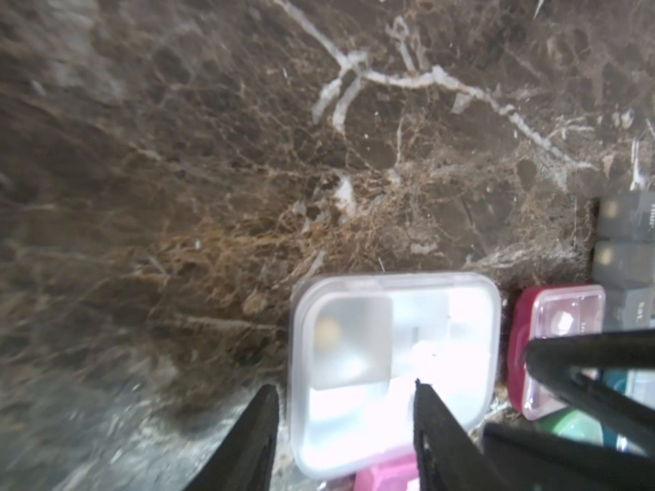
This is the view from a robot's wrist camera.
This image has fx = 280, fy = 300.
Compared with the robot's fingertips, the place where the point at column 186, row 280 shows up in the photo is higher.
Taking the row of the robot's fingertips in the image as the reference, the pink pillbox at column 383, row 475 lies below it.
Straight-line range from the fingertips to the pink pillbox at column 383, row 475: 4.6 cm.
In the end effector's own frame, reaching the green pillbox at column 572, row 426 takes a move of 14.1 cm to the right, 8.3 cm down and 4.2 cm forward.
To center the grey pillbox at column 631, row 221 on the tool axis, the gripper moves 17.8 cm to the right and 2.3 cm up.
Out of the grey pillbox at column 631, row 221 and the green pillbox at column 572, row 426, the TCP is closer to the green pillbox.
